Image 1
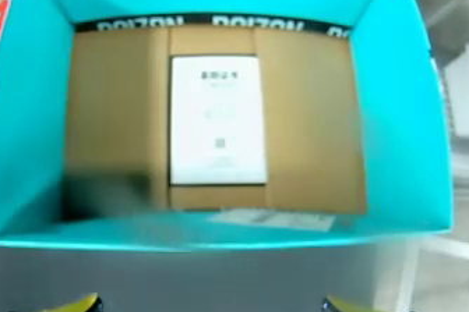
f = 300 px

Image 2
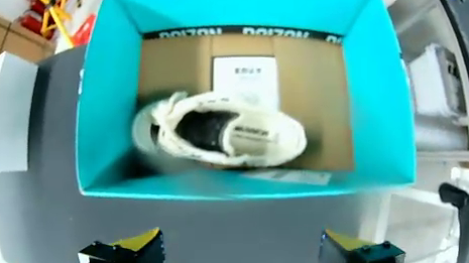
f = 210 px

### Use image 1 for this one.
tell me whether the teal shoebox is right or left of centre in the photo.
left

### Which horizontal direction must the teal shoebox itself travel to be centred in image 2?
right

